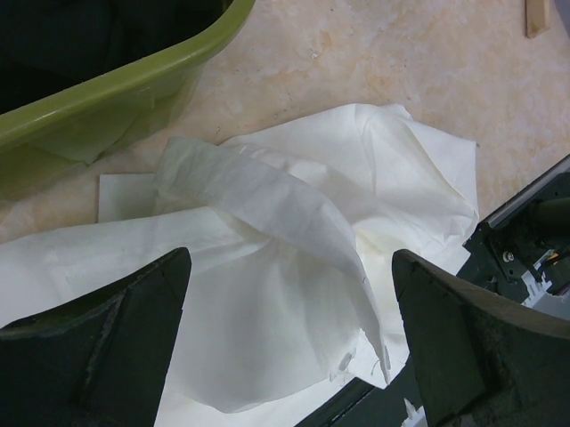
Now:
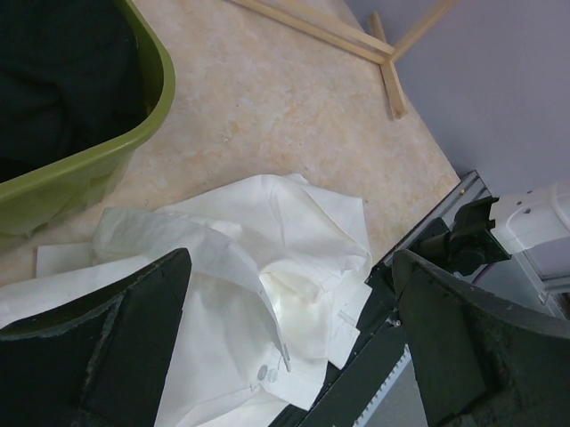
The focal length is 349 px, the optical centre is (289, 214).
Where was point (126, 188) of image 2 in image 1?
[195, 111]
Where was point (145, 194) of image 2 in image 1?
[217, 120]
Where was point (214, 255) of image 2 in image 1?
[301, 218]
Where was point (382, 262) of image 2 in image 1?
[486, 222]
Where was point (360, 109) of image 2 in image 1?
[487, 21]
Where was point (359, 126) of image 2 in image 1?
[483, 45]
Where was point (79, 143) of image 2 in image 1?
[133, 51]
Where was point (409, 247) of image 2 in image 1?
[522, 207]
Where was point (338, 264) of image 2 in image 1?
[442, 227]
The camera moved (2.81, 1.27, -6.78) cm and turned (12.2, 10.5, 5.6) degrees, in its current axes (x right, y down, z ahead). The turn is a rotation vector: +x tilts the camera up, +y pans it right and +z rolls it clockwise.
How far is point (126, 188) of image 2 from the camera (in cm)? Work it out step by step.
In image 1: (195, 111)
Lens distortion: small
Without the rotation = (195, 111) rotated by (-12.2, -10.5, -5.6) degrees = (120, 197)
Shift in y = 197 - 188 = 9 px, too small to triangulate
Estimated depth ≈ 37.9 cm
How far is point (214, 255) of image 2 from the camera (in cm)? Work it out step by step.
In image 1: (301, 218)
Lens distortion: small
Without the rotation = (301, 218) rotated by (-12.2, -10.5, -5.6) degrees = (240, 296)
Shift in y = 296 - 255 = 41 px
Pixels from centre = 296 - 214 = 82 px
Depth = (focal length * move down - pixels from centre * move ahead) / shift = (349 * 1.27 - 82 * (-6.78)) / 41 = (443.23 - (-555.96)) / 41 = 999.19 / 41 = 24.4 cm
